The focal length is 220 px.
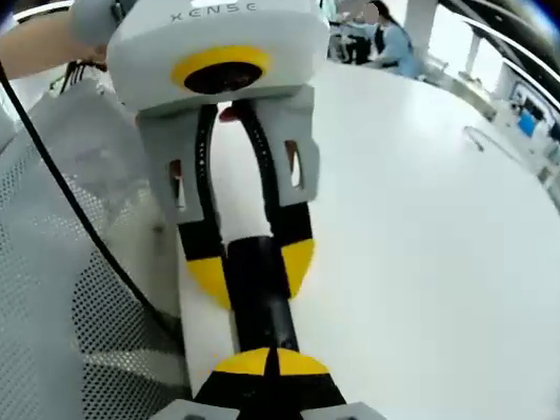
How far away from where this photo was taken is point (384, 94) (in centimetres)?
44.1

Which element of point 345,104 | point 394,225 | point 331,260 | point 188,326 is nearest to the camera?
point 188,326

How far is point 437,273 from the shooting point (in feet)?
0.532

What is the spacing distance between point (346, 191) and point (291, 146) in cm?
12.5

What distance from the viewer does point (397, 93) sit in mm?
473

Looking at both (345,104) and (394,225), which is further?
(345,104)

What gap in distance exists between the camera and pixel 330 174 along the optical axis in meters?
0.230

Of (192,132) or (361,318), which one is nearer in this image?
(192,132)

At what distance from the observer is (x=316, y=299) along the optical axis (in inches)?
5.79

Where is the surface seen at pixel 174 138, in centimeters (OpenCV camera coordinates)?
(-4.7, -3.4, 9.0)

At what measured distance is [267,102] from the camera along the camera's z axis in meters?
0.094

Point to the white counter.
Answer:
(437, 222)

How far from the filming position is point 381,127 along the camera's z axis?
316 mm

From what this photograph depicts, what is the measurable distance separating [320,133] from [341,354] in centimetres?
25.6

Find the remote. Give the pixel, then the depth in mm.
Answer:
[260, 285], 133 mm

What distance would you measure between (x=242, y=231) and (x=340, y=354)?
12.1 centimetres

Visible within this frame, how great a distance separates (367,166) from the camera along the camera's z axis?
0.803 feet

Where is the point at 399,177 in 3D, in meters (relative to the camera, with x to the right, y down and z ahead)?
(0.143, -0.043, 0.240)

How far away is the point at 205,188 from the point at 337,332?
0.124 metres
